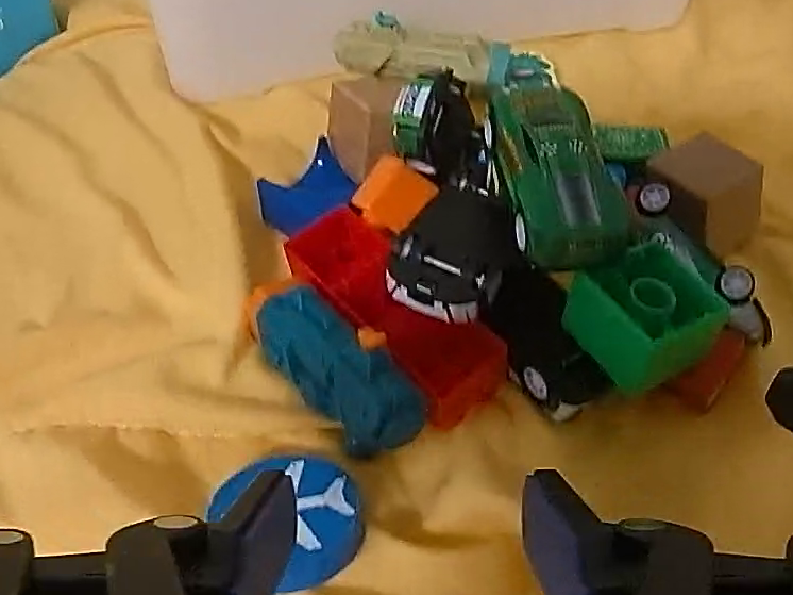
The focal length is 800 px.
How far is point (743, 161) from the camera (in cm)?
24.4
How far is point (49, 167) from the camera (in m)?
0.279
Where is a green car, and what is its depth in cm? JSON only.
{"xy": [557, 181], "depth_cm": 19.9}
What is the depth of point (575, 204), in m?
0.195
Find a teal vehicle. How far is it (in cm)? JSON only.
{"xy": [339, 372], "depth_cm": 20.3}
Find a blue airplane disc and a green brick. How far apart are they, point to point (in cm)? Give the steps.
Blue airplane disc: at (319, 527), depth ≈ 18.5 cm
Green brick: at (641, 319), depth ≈ 19.5 cm
Difference in the image plane ≈ 9.4 cm
Depth difference = 19.5 − 18.5 = 1.0 cm
Distance = √(difference in the image plane² + depth difference²) = √(9.4² + 1.0²) = 9.5 cm
